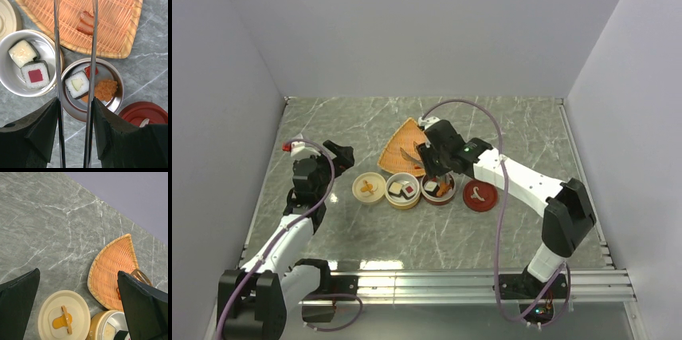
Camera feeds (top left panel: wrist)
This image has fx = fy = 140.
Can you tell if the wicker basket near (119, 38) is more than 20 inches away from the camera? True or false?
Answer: false
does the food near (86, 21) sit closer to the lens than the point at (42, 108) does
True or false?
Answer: false
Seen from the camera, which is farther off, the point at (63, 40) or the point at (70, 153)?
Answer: the point at (70, 153)
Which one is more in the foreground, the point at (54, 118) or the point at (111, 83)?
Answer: the point at (54, 118)
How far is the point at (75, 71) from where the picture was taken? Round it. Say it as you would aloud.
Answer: eleven inches
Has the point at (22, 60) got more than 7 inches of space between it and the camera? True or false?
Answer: true
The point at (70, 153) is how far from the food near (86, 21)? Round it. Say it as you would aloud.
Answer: eleven inches
